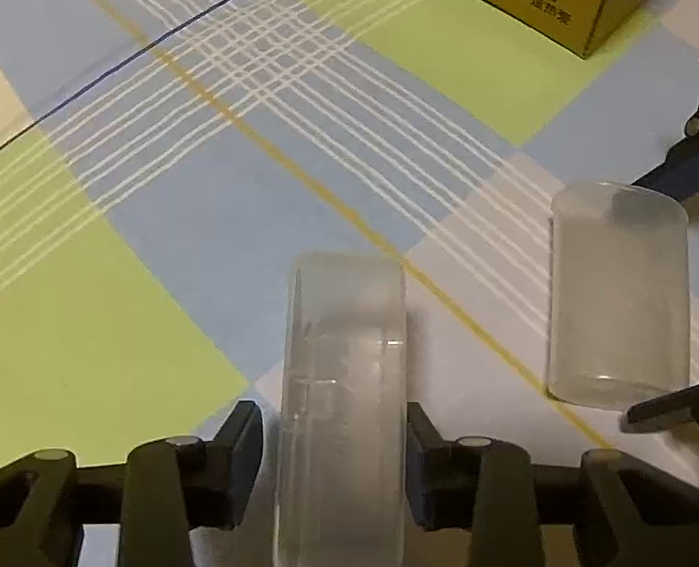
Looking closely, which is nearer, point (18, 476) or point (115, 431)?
point (18, 476)

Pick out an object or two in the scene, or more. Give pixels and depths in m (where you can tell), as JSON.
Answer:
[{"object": "table", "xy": [22, 257], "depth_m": 0.217}, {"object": "clear plastic case", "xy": [341, 401]}]

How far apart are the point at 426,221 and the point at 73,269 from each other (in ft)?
0.45

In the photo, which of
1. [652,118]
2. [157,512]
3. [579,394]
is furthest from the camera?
[652,118]

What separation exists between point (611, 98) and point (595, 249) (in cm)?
10.4

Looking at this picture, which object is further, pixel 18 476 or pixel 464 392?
pixel 464 392

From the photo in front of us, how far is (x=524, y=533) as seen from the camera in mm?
72

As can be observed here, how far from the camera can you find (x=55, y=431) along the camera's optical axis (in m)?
0.18

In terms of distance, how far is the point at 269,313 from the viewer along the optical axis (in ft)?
0.67

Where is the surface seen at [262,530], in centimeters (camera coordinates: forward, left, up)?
(16.5, 2.5, -7.3)

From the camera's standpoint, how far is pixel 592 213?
7.60 inches

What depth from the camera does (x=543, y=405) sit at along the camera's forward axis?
0.19 meters

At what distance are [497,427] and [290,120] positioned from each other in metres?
0.15

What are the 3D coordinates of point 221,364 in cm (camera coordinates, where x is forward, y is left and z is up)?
(19.7, 4.3, -2.7)

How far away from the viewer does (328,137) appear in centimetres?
24.0

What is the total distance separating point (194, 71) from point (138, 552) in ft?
0.79

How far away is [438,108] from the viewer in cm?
24.6

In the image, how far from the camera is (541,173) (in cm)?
23.0
